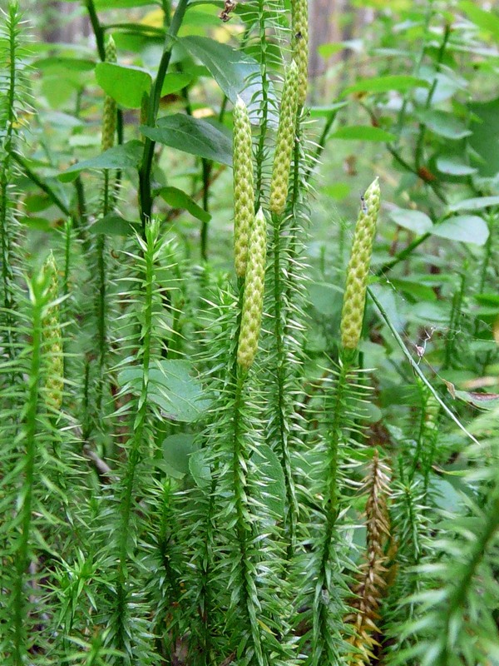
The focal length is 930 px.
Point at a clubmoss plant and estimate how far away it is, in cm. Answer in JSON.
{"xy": [136, 446], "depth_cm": 16.4}
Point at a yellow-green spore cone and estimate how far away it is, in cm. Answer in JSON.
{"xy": [243, 186], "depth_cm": 16.2}
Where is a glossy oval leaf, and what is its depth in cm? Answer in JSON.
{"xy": [193, 136], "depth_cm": 21.8}
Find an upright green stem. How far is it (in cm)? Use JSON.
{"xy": [136, 445], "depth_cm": 16.4}
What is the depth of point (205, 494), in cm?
17.5
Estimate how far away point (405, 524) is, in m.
0.20
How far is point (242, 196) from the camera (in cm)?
16.2
